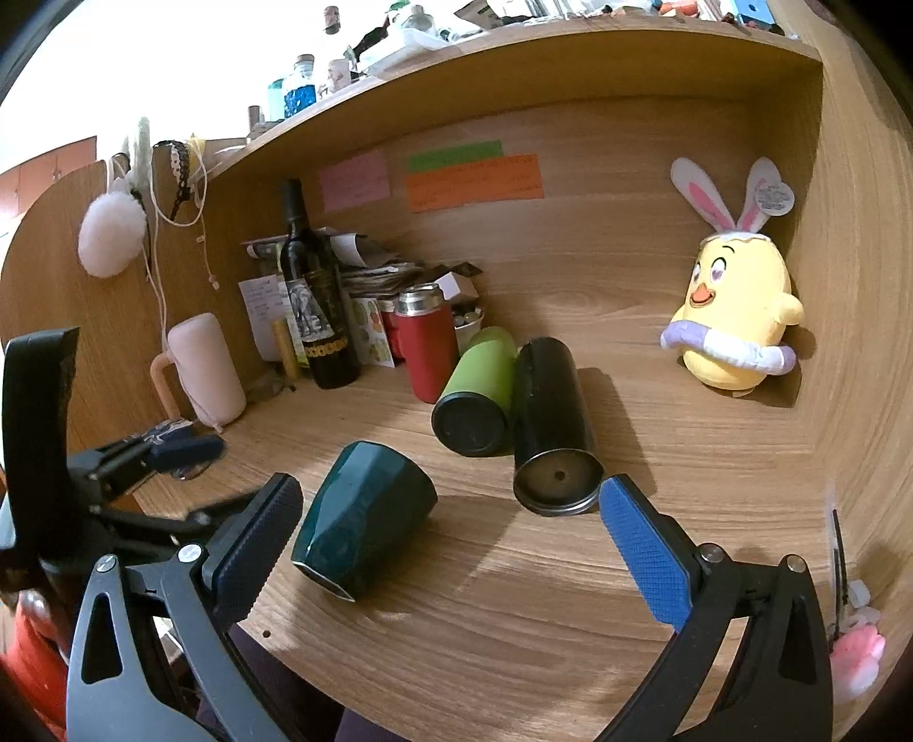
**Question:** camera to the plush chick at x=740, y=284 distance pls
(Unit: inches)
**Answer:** 9.7

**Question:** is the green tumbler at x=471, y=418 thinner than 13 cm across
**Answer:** Yep

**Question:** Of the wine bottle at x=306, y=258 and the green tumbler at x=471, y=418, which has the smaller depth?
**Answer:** green tumbler

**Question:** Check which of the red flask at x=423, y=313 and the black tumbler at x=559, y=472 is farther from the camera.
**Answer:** red flask

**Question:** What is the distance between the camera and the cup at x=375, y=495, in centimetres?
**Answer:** 19.6

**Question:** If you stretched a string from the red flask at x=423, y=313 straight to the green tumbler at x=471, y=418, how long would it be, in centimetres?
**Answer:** 12.8

